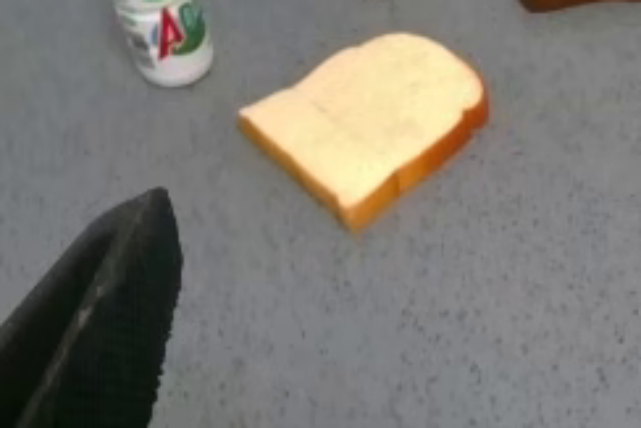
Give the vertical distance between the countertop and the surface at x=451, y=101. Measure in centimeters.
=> 2.0 cm
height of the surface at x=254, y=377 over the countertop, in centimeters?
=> 0.0 cm
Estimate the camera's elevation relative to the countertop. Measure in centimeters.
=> 39.0 cm
